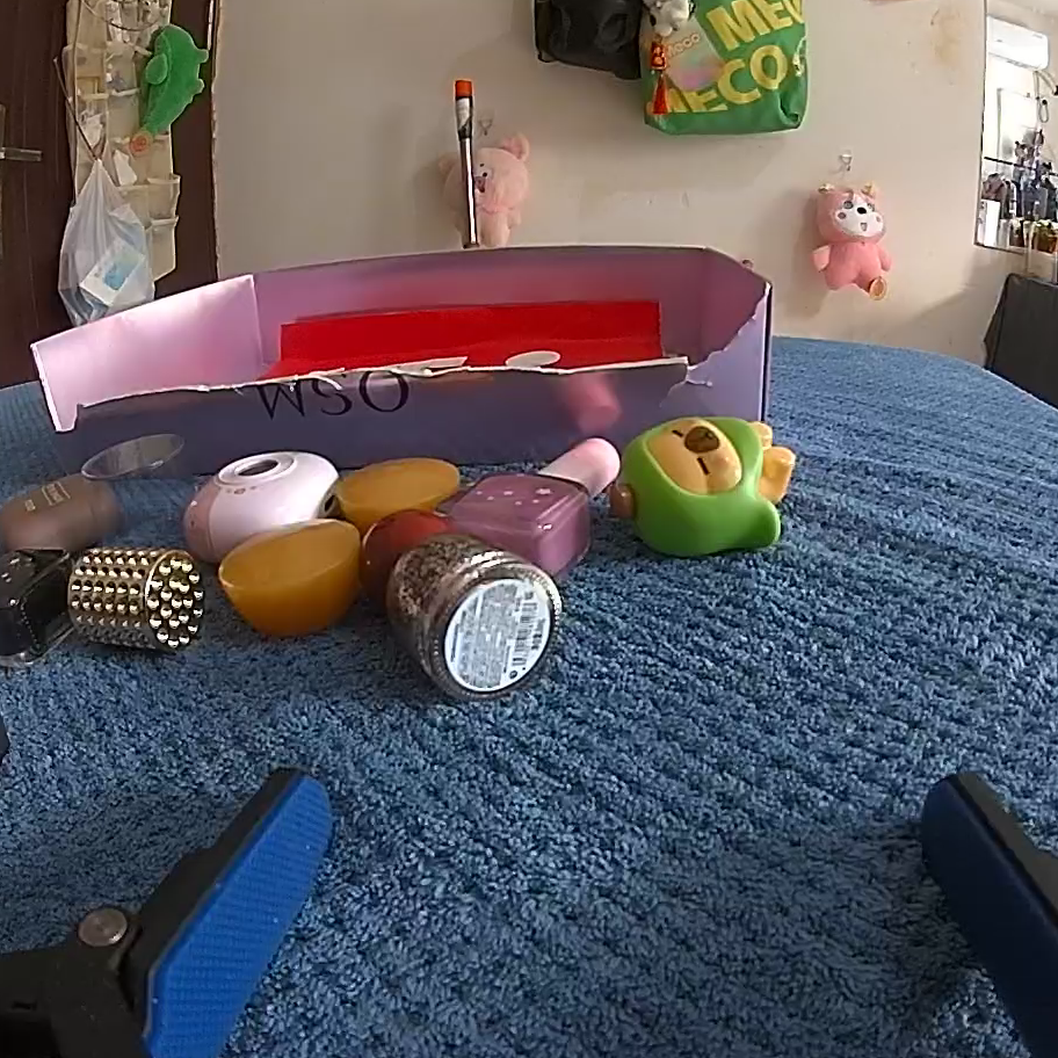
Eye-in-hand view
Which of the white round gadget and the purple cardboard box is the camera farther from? purple cardboard box
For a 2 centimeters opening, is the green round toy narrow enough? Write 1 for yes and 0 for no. 0
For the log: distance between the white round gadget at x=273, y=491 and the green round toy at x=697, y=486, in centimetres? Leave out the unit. 12.0
